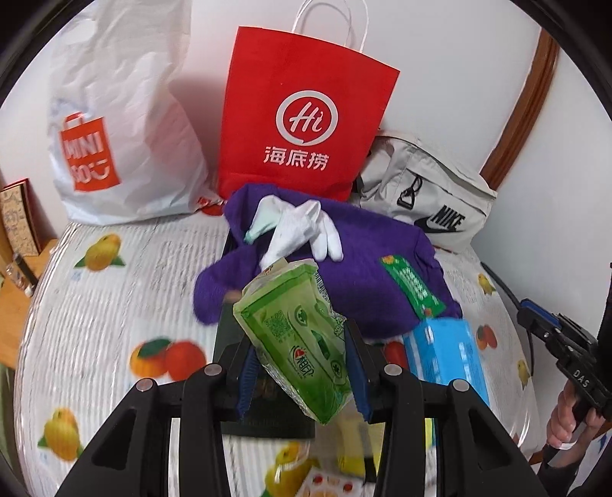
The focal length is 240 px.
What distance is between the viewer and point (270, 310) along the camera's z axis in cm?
9.9

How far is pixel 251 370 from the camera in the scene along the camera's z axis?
0.091m

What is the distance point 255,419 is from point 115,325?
18.5 cm

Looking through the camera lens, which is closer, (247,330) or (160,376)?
(247,330)

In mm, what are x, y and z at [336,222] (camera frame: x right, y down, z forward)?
(57, -72, 385)

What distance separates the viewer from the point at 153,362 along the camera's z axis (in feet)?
0.611

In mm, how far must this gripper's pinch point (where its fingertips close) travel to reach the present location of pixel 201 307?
127

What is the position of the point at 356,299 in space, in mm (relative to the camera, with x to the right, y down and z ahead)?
(71, 44, 299)

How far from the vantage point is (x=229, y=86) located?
222 millimetres

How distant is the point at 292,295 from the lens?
105mm

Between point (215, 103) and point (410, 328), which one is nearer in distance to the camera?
point (410, 328)

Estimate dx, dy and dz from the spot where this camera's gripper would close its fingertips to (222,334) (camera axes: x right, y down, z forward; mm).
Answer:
(-62, 19, 40)

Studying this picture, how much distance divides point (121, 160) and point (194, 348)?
218 mm

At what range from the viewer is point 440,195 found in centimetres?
36.6

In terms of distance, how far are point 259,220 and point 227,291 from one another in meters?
0.115

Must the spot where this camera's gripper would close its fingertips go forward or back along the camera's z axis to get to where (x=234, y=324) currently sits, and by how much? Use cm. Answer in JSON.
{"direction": "forward", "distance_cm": 4.6}

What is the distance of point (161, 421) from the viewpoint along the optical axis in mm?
57

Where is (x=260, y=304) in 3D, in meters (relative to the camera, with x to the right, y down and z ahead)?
(-0.018, 0.016, 0.099)

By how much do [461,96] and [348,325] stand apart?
1.997 feet

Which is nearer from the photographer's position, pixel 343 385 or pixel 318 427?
pixel 343 385

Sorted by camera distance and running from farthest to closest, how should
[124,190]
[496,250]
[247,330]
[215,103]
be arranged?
[496,250]
[215,103]
[124,190]
[247,330]

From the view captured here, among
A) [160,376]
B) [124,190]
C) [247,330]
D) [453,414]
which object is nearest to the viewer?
[453,414]

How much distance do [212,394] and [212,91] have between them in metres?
0.428

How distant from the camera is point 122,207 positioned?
23.0 centimetres

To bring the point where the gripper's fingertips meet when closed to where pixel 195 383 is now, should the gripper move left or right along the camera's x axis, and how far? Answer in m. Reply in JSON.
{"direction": "left", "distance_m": 0.037}

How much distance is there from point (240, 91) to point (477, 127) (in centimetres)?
60.4

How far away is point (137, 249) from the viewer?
257 millimetres
